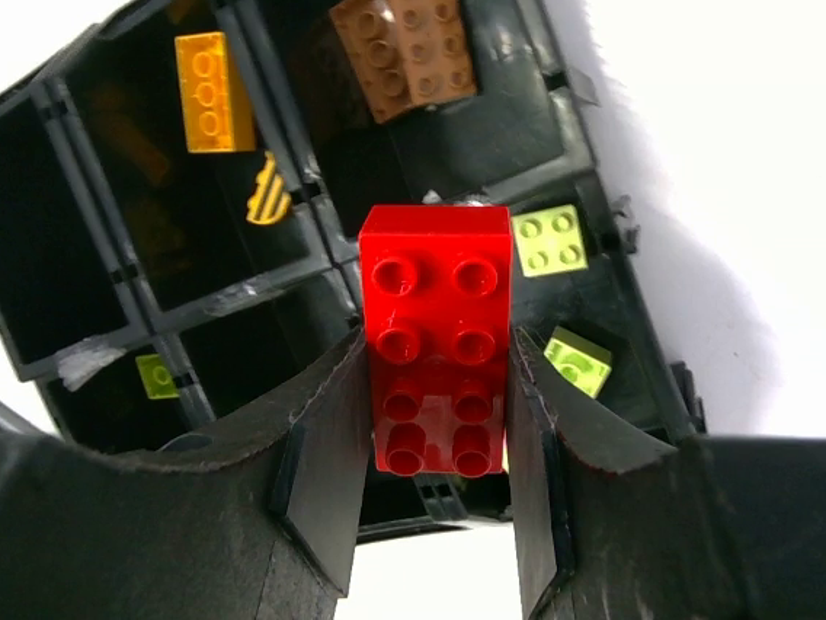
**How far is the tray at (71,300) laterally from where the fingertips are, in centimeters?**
That's 25.1 centimeters left.

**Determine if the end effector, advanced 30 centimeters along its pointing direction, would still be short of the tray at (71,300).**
Nope

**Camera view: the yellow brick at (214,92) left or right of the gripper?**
Left, no doubt.

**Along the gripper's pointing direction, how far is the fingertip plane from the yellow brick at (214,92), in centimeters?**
19.5 centimeters along the approach axis.

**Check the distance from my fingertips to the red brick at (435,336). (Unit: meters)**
Close to 0.017 meters.

